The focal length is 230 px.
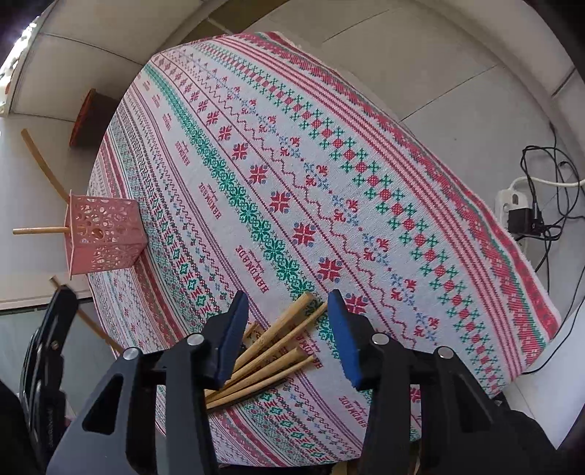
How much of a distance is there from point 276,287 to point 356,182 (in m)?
0.090

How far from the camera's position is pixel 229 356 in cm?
7.8

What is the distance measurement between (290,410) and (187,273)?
160mm

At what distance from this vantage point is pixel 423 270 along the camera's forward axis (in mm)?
115

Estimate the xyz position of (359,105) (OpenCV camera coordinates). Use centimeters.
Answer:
(4.9, -9.5, 13.1)

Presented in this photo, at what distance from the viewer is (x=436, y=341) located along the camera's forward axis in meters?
0.110

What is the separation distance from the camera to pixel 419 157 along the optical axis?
0.117m

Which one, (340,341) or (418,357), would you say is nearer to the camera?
(418,357)

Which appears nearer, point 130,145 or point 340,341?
point 340,341

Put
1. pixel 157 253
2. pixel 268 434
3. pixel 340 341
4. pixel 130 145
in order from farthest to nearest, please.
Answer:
pixel 130 145 → pixel 157 253 → pixel 268 434 → pixel 340 341

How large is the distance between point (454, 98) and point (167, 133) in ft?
1.611

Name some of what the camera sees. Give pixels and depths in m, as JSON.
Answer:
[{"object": "tablecloth", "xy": [292, 182], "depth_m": 0.150}]

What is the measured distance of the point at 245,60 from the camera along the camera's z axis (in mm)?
167

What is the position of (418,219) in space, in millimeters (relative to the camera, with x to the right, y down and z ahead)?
(76, -13, 115)

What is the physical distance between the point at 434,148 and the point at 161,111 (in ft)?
1.430

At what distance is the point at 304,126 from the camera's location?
0.473ft

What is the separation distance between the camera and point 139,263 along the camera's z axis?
0.816ft

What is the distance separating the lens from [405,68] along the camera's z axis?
31.3 cm
